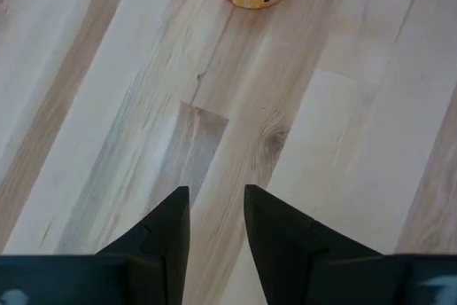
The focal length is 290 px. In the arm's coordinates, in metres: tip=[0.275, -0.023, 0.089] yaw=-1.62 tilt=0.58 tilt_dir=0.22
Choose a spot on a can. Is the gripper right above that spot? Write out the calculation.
Can: at (252, 0)
Going straight down, the gripper lands at: (228, 203)
Offset right in the image ≈ 0.025 m
Offset up in the image ≈ 0.150 m
Image right, in the arm's axes = (cos(yaw), sin(yaw)) = (cos(-1.62), sin(-1.62)) = (-0.049, -0.999)
Image up, in the arm's axes = (-sin(yaw), cos(yaw)) = (0.999, -0.049)
Move = offset right × image right + offset up × image up = 0.025 × (-0.049, -0.999) + 0.150 × (0.999, -0.049) = (0.149, -0.032) m
Target = tip + move = (0.275, -0.023) + (0.149, -0.032) = (0.424, -0.055) m
Distance to move = √(0.149² + (-0.032)²) = 0.152 m
Lined up (within 0.02 m)? 0.152 ≥ 0.02, so no
